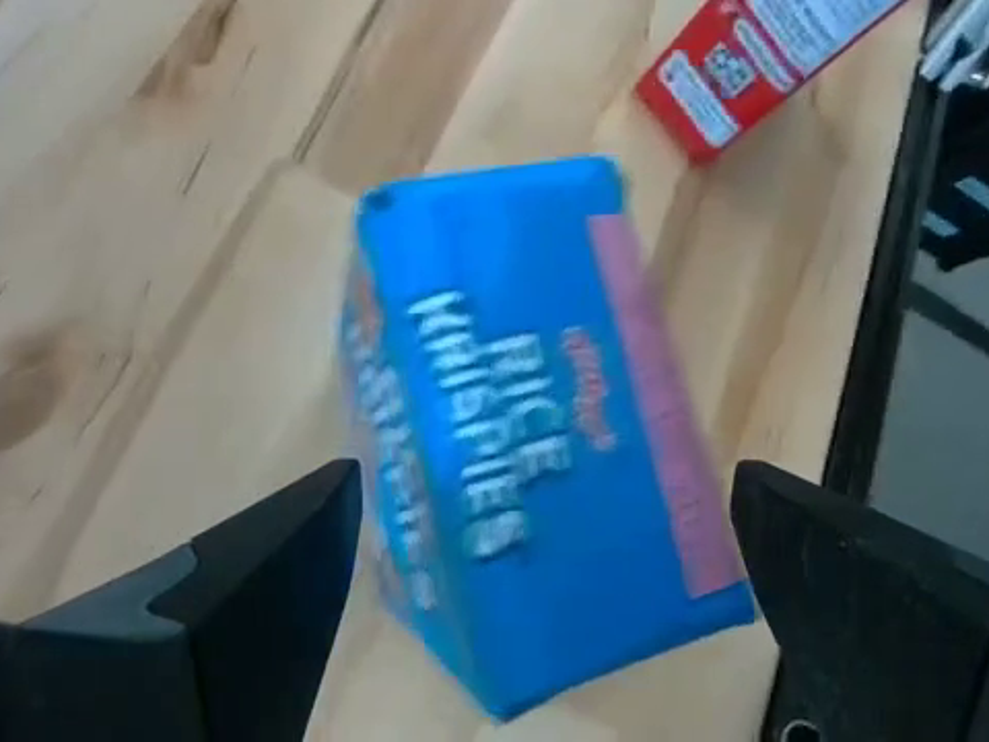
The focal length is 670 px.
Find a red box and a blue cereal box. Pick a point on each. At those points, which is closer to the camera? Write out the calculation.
Red box: at (753, 48), depth: about 21.6 cm
Blue cereal box: at (557, 555), depth: about 8.5 cm
Compare the depths: 8.5 < 21.6
Answer: blue cereal box
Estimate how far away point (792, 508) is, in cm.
8.8
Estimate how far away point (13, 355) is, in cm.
18.0
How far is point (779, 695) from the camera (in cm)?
22.6
